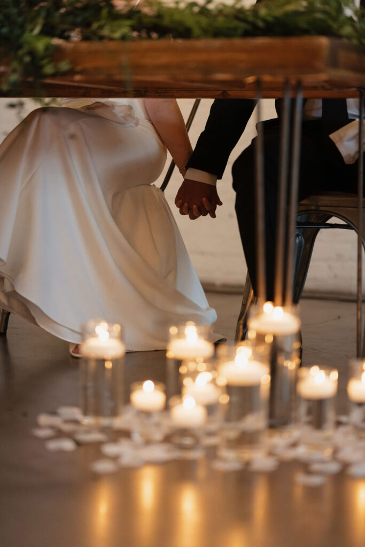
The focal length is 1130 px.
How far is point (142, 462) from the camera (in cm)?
224.3
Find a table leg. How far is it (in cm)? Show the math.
Pixel: (281, 200)
Edge pixels: (278, 304), (287, 80)
Size in the image = sqrt((287 - 278)**2 + (304 - 80)**2) = 224 px
Actual size ~ 45.0 cm
Distance = focal length * actual size / size in the image = 1130 * 45.0 / 224 = 227.0 cm
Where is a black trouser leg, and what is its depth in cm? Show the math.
Pixel: (311, 181)
Edge pixels: (243, 250), (322, 125)
Size in the image = sqrt((322 - 243)**2 + (250 - 125)**2) = 148 px
Actual size ~ 38.4 cm
Distance = focal length * actual size / size in the image = 1130 * 38.4 / 148 = 293.2 cm
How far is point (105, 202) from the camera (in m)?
3.222
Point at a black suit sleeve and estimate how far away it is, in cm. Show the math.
Pixel: (221, 134)
Edge pixels: (201, 170), (241, 99)
Size in the image = sqrt((241 - 201)**2 + (170 - 99)**2) = 81 px
Actual size ~ 22.9 cm
Distance = focal length * actual size / size in the image = 1130 * 22.9 / 81 = 319.5 cm
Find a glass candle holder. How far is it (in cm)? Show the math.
Pixel: (278, 358)
Edge pixels: (270, 302), (286, 428)
Size in the image = sqrt((286 - 270)**2 + (428 - 302)**2) = 127 px
Actual size ~ 25.2 cm
Distance = focal length * actual size / size in the image = 1130 * 25.2 / 127 = 224.2 cm
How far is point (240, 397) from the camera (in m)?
2.148
